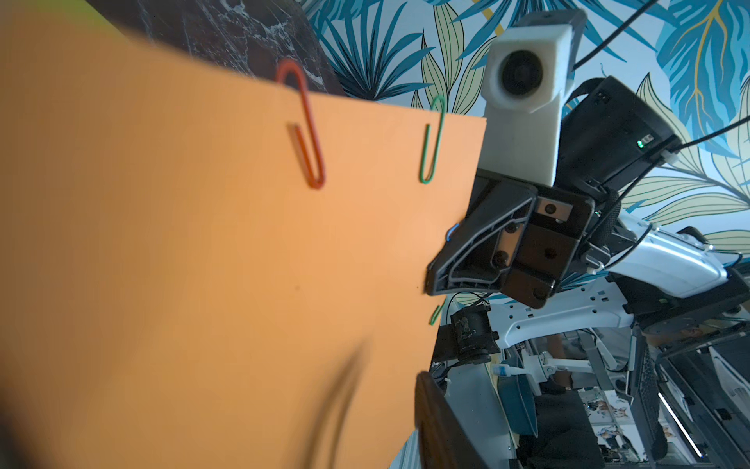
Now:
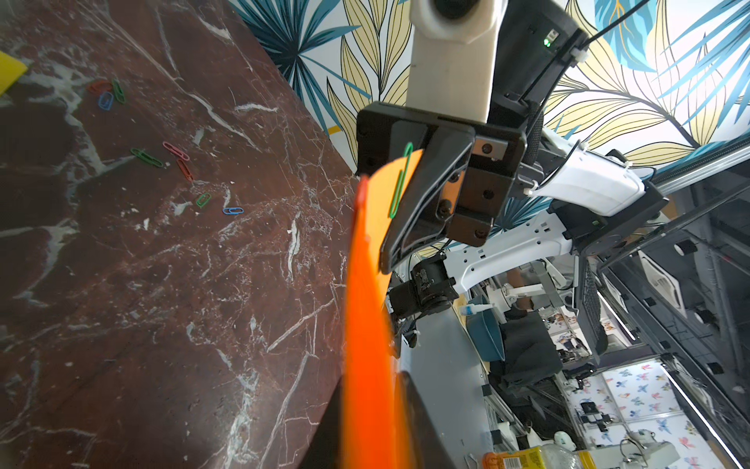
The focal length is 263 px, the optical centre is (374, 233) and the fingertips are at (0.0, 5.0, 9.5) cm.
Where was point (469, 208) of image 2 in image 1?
[528, 266]
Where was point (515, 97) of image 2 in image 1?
[595, 184]
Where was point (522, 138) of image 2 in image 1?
[589, 204]
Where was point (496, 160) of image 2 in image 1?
[561, 222]
